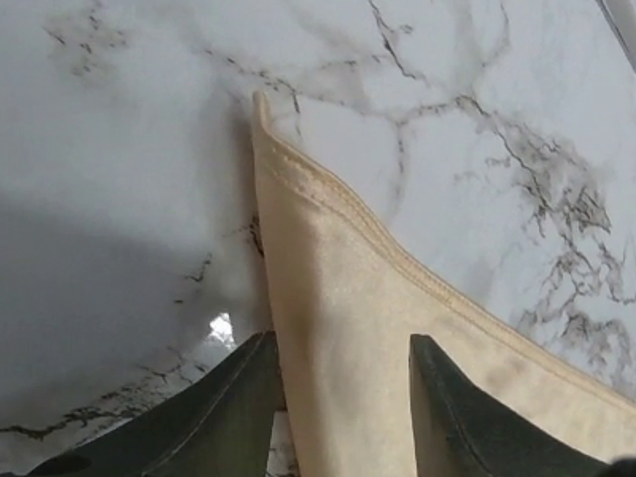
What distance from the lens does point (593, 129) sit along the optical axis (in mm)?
273

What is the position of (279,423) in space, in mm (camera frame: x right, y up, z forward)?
(-11, -53, 177)

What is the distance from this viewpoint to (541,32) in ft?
0.774

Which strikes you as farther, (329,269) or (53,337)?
(329,269)

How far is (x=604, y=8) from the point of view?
26.7cm

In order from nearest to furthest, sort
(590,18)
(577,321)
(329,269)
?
(329,269) < (590,18) < (577,321)

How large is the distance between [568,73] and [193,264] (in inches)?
7.16

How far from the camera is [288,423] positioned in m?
0.179

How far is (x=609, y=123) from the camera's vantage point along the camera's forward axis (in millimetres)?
281

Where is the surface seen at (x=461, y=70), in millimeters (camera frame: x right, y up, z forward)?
(48, 56, 209)

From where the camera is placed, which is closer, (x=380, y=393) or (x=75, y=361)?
(x=75, y=361)

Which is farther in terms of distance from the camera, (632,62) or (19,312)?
(632,62)

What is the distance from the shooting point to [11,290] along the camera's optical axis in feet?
0.421

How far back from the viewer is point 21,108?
0.413 ft

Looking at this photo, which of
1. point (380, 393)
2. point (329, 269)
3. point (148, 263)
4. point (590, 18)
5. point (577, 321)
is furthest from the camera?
point (577, 321)

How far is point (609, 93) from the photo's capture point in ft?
0.913

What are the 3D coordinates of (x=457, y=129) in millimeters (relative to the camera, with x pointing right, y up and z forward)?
(47, 37, 210)

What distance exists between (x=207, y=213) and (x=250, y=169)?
16mm

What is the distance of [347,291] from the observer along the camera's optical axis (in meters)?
0.178

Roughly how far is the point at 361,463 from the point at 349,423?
0.017m

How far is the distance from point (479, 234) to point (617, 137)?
0.114 metres

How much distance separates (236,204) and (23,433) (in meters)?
0.069

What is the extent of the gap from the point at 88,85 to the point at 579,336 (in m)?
0.247
